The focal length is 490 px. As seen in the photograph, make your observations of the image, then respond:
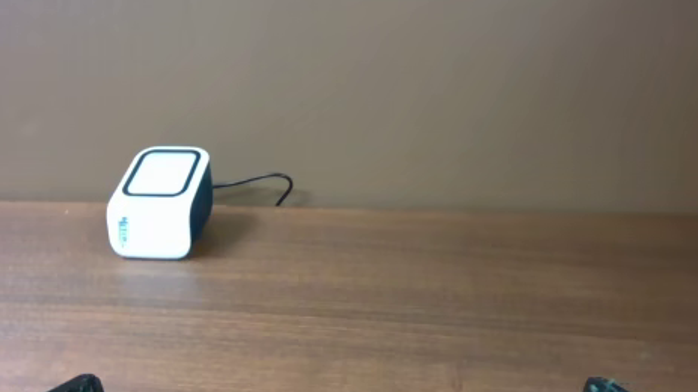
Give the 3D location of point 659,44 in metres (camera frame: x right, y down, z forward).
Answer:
(0.340, -0.165, 0.544)

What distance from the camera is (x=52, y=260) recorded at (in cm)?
51.0

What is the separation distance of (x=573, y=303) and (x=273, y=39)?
42.3 cm

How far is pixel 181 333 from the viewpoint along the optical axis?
39.6cm

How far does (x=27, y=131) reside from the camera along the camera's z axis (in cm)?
63.8

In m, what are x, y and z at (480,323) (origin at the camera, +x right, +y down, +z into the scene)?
(0.111, 0.108, 0.410)

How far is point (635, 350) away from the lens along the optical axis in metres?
0.379

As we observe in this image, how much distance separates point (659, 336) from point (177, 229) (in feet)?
1.467

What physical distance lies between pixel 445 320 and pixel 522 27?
0.338 meters

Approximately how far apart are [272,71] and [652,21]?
42.2 cm

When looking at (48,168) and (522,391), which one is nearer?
(522,391)

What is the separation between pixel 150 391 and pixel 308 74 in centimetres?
38.6

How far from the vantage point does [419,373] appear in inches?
14.01

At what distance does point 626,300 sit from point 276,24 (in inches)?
18.14

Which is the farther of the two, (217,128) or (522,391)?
(217,128)

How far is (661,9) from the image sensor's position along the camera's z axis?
531 millimetres

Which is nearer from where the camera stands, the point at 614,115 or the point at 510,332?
the point at 510,332

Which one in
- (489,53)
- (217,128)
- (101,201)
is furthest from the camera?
(101,201)

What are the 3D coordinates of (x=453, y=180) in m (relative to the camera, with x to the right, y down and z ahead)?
(0.131, -0.019, 0.621)

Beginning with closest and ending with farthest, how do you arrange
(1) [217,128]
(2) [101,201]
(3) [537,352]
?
(3) [537,352] → (1) [217,128] → (2) [101,201]

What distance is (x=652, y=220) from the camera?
596 millimetres

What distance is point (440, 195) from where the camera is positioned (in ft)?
2.065

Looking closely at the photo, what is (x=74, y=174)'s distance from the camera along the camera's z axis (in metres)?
0.656
